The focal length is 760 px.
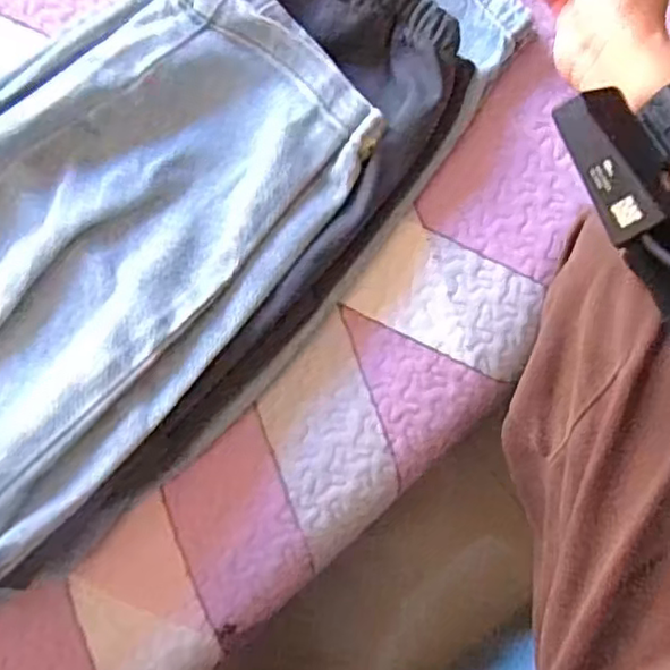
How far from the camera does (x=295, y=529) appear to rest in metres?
0.50

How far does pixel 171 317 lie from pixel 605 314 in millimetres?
243

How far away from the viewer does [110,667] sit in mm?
503

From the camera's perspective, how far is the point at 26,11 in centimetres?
51.8

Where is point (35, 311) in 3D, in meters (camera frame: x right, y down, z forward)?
(-0.169, -0.016, 0.467)

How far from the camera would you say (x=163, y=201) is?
468 mm

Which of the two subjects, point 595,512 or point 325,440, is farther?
point 325,440

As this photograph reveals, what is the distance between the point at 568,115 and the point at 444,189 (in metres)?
0.18

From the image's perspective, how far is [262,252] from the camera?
456mm

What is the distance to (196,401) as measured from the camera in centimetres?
45.8

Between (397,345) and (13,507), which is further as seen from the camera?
(397,345)

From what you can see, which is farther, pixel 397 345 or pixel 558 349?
pixel 397 345

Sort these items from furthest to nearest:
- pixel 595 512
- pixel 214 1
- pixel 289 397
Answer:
pixel 289 397
pixel 214 1
pixel 595 512

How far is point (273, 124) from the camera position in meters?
0.46

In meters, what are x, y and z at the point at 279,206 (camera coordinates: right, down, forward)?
(-0.030, -0.078, 0.456)

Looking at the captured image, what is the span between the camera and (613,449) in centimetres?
38.9

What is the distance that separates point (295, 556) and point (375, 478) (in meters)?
0.07

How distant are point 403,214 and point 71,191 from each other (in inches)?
7.86

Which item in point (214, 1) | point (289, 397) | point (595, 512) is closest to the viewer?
point (595, 512)

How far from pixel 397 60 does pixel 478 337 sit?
18.8 centimetres

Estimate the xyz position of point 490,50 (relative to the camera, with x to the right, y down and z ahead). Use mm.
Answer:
(106, -193, 490)

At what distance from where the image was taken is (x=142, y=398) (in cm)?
44.7

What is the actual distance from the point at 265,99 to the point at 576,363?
247 mm
